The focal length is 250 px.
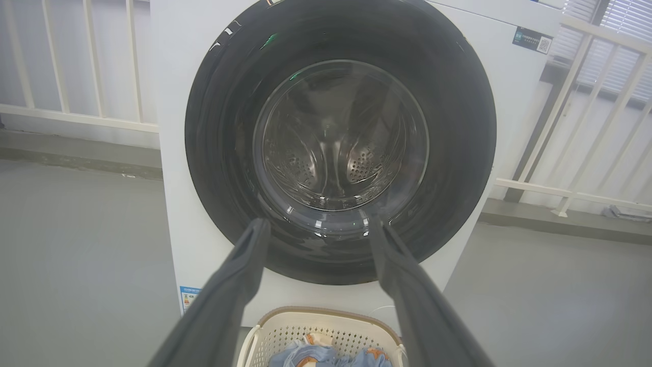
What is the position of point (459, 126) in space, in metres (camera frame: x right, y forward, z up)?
(0.199, 0.367, 0.077)

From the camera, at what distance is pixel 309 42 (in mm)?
334

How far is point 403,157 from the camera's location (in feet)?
1.471

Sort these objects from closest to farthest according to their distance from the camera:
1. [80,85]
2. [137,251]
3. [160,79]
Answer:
[160,79]
[137,251]
[80,85]

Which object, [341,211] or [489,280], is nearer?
[341,211]

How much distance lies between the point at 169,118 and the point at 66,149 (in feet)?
4.061

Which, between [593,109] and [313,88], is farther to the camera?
[593,109]

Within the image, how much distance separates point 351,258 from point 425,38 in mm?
367

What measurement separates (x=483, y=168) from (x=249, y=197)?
1.237ft

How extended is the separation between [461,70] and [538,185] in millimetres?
1400

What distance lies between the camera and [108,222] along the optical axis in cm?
86.1

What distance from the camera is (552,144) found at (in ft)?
4.014

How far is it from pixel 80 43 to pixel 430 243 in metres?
1.501

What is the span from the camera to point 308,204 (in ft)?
1.624

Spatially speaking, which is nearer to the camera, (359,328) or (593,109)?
(359,328)

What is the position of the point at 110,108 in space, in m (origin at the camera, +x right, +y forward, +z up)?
(-0.987, 1.132, 0.325)

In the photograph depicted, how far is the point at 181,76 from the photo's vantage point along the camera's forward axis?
358mm

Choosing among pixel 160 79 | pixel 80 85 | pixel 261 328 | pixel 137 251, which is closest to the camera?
pixel 160 79

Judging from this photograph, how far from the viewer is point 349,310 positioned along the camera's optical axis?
1.840 feet

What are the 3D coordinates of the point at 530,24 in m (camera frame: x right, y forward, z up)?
(0.300, 0.349, 0.224)

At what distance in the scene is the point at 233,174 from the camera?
0.408 m

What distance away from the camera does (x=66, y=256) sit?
0.694 metres

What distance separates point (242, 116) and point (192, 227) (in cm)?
23.4
